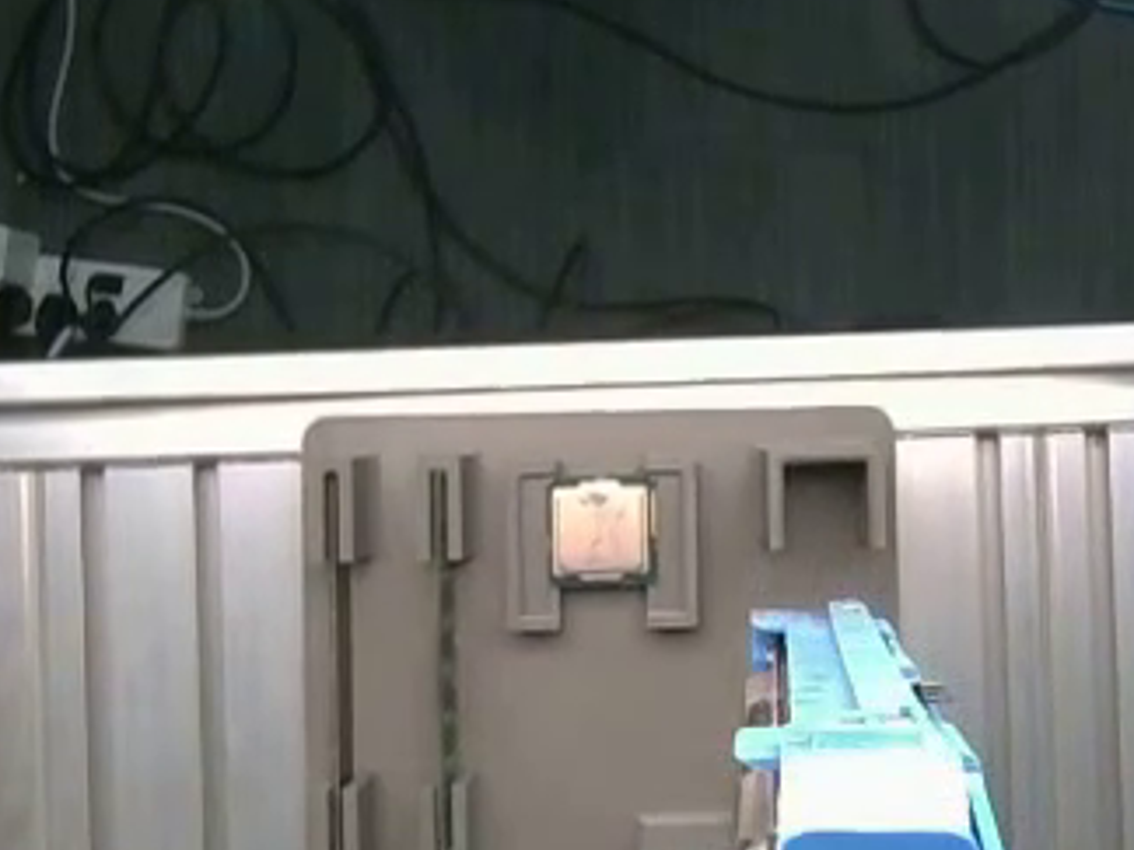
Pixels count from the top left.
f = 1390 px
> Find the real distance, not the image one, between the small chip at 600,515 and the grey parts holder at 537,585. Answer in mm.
33 mm
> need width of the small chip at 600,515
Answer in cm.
3.4 cm
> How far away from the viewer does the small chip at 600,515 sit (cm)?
46.8 cm
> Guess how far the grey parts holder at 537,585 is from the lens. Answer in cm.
47.1 cm
